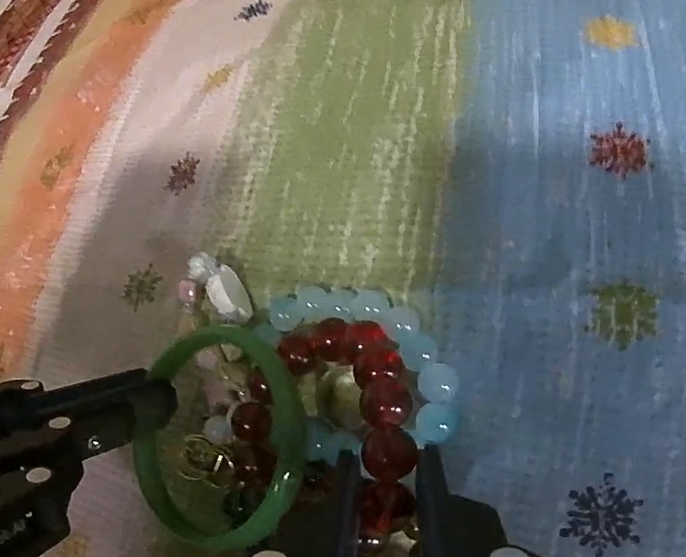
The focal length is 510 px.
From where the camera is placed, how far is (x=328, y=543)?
0.268 ft

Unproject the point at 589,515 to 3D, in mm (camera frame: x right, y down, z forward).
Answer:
(65, 62, 114)

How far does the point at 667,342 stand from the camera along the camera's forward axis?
0.402 ft

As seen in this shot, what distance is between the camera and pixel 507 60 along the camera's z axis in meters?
0.186

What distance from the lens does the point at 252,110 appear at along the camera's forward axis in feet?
0.764

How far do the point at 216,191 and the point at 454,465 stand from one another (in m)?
0.152

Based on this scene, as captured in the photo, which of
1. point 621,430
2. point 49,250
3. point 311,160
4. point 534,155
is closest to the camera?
point 621,430

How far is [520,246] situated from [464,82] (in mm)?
78

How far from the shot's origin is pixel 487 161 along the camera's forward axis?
0.170m

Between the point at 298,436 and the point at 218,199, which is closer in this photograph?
the point at 298,436

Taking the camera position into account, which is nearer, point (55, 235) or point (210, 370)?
point (210, 370)

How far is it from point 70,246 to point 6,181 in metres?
0.165

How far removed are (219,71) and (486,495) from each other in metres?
0.244

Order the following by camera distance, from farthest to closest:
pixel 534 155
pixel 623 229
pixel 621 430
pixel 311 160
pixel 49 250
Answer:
pixel 49 250, pixel 311 160, pixel 534 155, pixel 623 229, pixel 621 430

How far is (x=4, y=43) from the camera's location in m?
0.551

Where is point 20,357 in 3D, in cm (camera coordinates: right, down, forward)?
(-17.9, 3.7, 23.9)

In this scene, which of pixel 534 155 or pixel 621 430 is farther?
pixel 534 155

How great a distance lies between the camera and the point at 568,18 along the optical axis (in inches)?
7.26

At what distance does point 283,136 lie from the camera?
216mm

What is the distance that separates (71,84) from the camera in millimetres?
359

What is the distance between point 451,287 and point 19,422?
149mm

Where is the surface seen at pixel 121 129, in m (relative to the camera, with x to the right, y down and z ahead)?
(-0.134, -0.093, 0.280)

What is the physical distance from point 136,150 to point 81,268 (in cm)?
7.1
